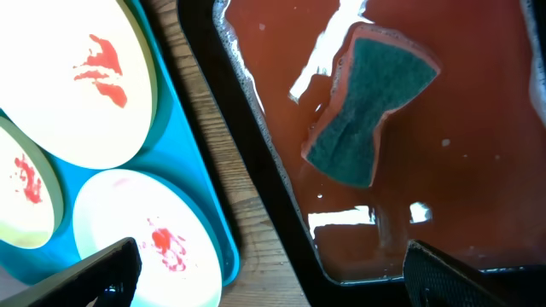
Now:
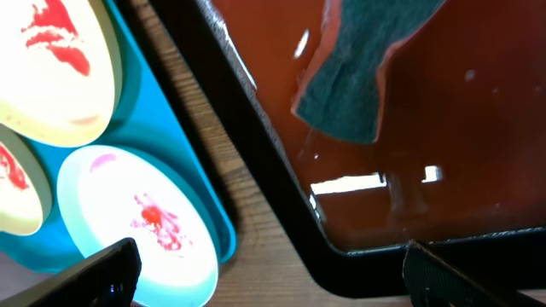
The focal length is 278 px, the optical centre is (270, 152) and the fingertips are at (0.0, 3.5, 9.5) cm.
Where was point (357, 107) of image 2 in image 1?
[357, 158]
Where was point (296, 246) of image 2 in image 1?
[295, 270]
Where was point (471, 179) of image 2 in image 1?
[450, 223]
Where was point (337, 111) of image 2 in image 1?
[341, 160]
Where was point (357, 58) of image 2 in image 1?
[359, 121]
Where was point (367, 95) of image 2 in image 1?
[365, 150]
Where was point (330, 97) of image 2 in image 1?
[336, 149]
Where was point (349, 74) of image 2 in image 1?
[352, 133]
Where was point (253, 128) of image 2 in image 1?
[267, 166]
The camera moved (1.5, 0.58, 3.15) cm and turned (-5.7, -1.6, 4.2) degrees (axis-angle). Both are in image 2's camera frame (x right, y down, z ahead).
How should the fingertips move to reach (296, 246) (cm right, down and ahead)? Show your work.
Same point in image 1: (295, 270)
Lens distortion: small, but there's too little parallax to triangulate reliably
Depth ≈ 19.1 cm
Right of the camera = (x - centre x) * depth / focal length = (296 - 270) * 19.1 / 278 = 1.8 cm
Down from the camera = (y - centre y) * depth / focal length = (246 - 152) * 19.1 / 278 = 6.5 cm
Offset = (right, down, depth) - fingertips = (1.8, 6.5, 19.1) - (0.0, 3.5, 9.5) = (1.8, 3.0, 9.6) cm
Between the fingers? no
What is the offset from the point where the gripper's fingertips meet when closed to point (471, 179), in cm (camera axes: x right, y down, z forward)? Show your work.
Same point in image 1: (450, 223)
Lens distortion: small
Corrected for the turn = (450, 223) rotated by (5.7, 1.6, -4.2) degrees = (462, 182)
Disparity in x = 462 - 471 = -9 px, too small to triangulate
Depth ≈ 16.5 cm
Right of the camera ≈ 12.1 cm
Down from the camera ≈ 1.6 cm
Offset = (right, down, depth) - fingertips = (12.1, 1.6, 16.5) - (0.0, 3.5, 9.5) = (12.1, -1.9, 7.0) cm
Between the fingers? no
